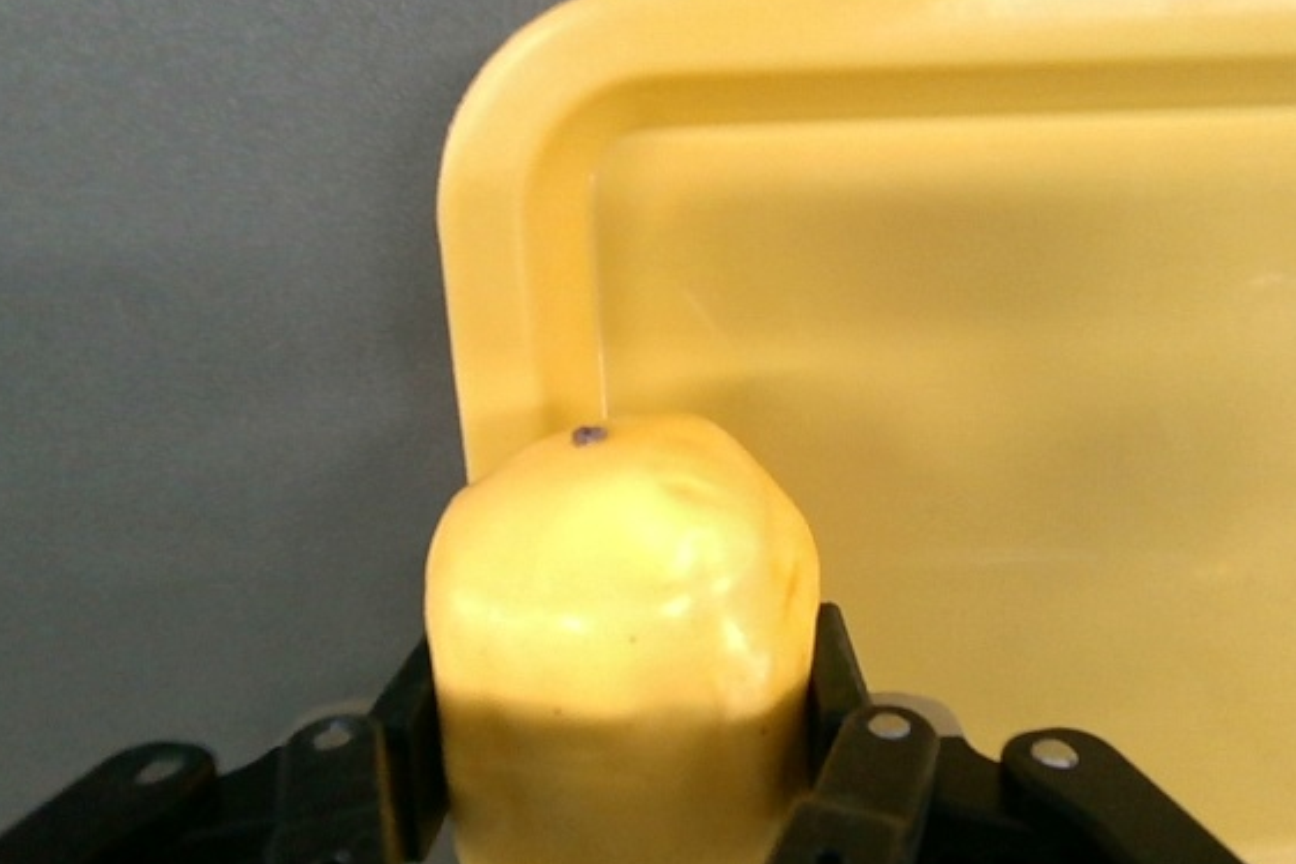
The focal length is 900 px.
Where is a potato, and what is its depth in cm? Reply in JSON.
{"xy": [622, 641], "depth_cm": 11.1}
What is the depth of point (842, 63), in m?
0.155
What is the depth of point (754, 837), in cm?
12.3
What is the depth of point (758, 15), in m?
0.147
